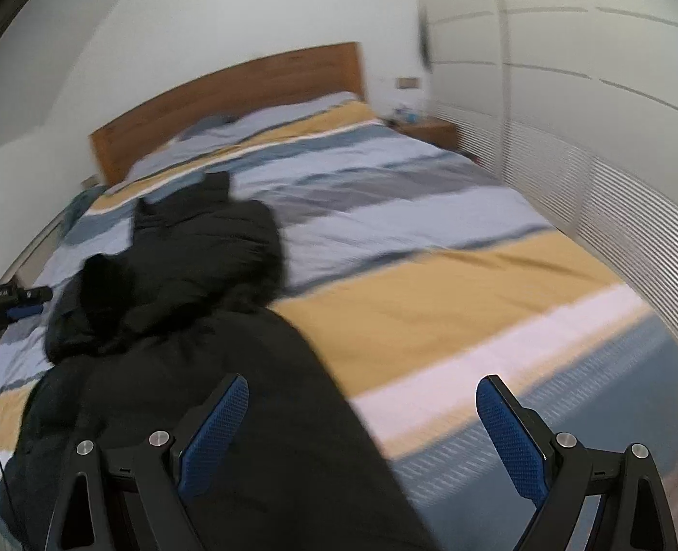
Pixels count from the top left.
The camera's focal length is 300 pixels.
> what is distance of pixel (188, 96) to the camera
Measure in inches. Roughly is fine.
about 57 in
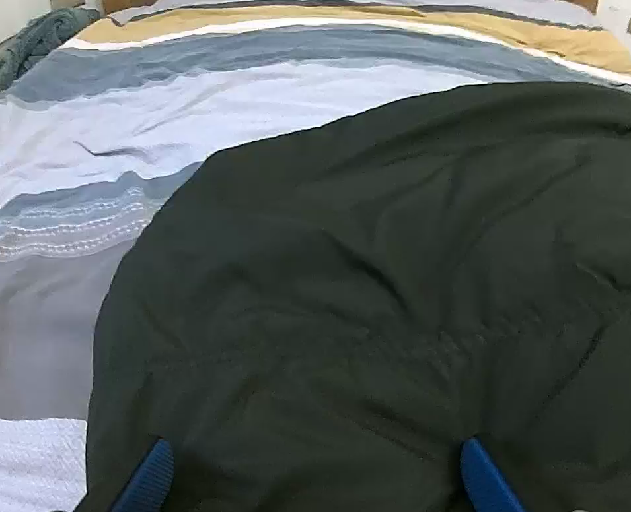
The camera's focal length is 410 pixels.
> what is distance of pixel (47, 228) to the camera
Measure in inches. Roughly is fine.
about 13 in
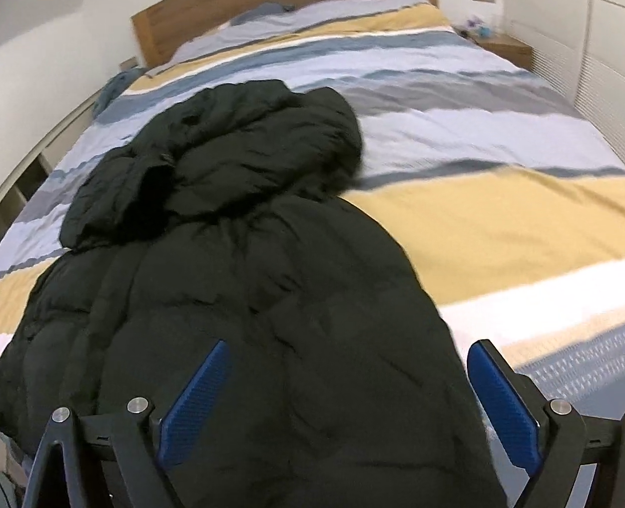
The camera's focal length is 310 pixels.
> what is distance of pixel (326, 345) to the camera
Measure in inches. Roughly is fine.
about 8 in
